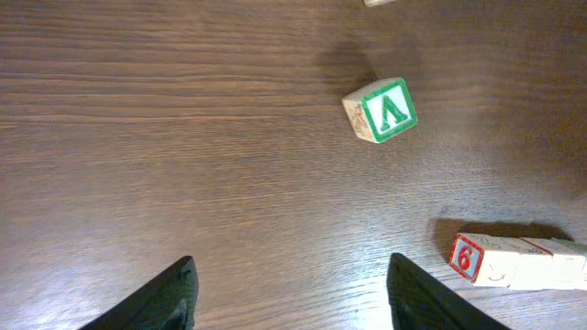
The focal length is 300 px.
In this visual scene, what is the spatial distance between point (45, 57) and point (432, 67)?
0.24 meters

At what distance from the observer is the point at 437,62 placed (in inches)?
8.26

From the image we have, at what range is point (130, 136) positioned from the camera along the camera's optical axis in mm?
183

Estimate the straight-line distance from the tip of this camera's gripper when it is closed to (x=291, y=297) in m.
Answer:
0.14

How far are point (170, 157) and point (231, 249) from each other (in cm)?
7.6

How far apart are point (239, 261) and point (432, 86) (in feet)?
0.61

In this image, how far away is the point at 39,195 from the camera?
0.589ft

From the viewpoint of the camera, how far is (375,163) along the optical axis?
0.22 m

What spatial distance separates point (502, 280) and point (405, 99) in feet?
0.51

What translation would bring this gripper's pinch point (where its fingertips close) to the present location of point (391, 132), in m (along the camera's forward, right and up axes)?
(0.085, 0.059, 0.054)

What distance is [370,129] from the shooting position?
17.9 centimetres

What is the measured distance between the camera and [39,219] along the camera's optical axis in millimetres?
182

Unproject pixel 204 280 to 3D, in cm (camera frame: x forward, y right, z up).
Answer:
(20.9, -6.4, -8.1)

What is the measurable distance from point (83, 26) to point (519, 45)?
11.49 inches

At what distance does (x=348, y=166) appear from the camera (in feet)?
0.70

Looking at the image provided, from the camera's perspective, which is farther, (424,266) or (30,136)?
(424,266)

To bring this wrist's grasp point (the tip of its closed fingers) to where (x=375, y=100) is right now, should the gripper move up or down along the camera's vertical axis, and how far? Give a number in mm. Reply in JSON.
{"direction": "up", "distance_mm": 72}

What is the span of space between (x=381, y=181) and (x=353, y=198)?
2.4 centimetres

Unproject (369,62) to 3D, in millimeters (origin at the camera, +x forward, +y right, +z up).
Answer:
(201, 51, 70)

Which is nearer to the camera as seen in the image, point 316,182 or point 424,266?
point 316,182

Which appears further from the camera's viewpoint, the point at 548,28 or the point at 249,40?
the point at 548,28

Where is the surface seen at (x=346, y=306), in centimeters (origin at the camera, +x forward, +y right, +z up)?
(23.5, 4.1, -11.2)

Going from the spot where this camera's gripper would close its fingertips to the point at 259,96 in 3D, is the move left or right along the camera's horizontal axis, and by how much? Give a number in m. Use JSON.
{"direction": "left", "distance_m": 0.022}

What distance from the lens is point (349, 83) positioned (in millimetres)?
201

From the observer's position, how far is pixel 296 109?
198 millimetres
